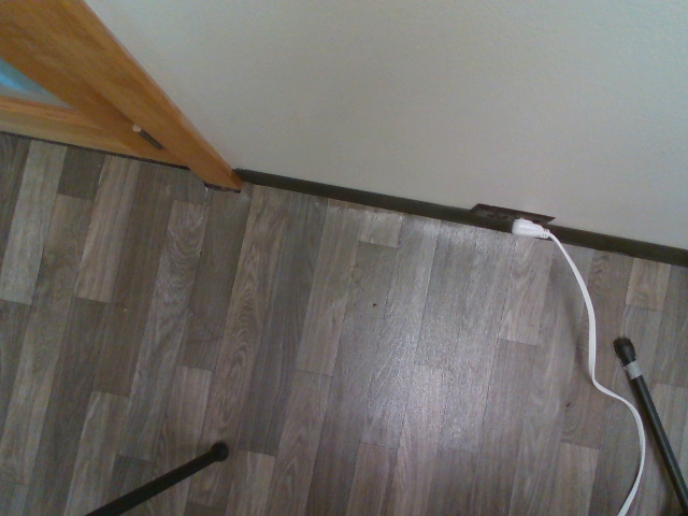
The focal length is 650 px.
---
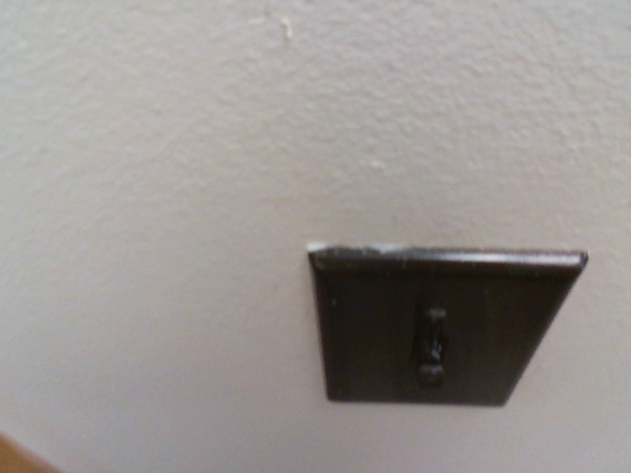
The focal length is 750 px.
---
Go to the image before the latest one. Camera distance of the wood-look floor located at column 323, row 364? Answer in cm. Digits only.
112.4
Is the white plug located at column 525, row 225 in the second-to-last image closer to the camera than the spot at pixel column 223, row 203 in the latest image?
No.
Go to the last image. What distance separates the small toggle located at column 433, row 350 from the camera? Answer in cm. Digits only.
22.2
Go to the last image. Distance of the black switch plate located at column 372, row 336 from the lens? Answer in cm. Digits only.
22.4
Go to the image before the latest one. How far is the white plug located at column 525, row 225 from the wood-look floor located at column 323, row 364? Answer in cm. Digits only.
41.1
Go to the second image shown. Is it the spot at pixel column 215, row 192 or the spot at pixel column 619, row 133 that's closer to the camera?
spot at pixel column 619, row 133
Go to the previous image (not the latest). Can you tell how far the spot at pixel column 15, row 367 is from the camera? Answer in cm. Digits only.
114.4
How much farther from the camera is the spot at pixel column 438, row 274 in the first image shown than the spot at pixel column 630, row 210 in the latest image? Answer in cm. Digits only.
95.0
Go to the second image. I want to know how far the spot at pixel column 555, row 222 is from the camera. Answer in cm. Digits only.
18.1
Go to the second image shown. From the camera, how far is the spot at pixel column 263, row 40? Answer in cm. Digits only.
14.0
